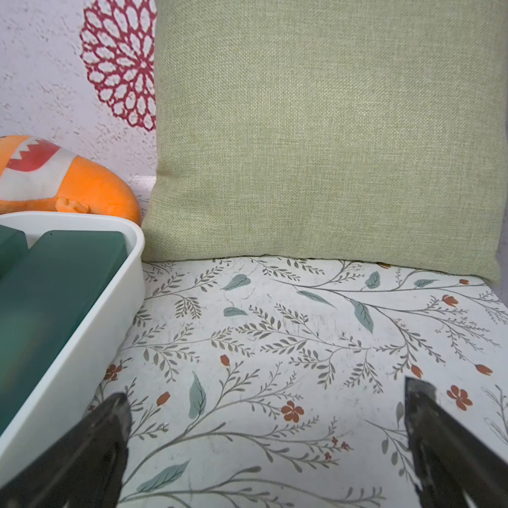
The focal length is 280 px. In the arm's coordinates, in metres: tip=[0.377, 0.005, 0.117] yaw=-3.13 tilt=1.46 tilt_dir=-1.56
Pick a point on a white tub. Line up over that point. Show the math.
White tub: at (76, 352)
Going straight down, the gripper lands: below the picture
Error right in the picture ≈ -0.108 m
Error up in the picture ≈ 0.051 m
Picture right, in the arm's axes = (cos(yaw), sin(yaw)) = (cos(-3.13), sin(-3.13)) = (-1.000, -0.012)
Picture up, in the arm's axes = (-sin(yaw), cos(yaw)) = (0.012, -1.000)
Move = error right · picture right + error up · picture up = -0.108 · (-1.000, -0.012) + 0.051 · (0.012, -1.000) = (0.109, -0.050) m
Target = tip + move = (0.377, 0.005) + (0.109, -0.050) = (0.486, -0.045) m
Length of the move = √(0.109² + (-0.050)²) = 0.120 m
Lined up to begin with (within 0.02 m)? 0.120 ≥ 0.02, so no
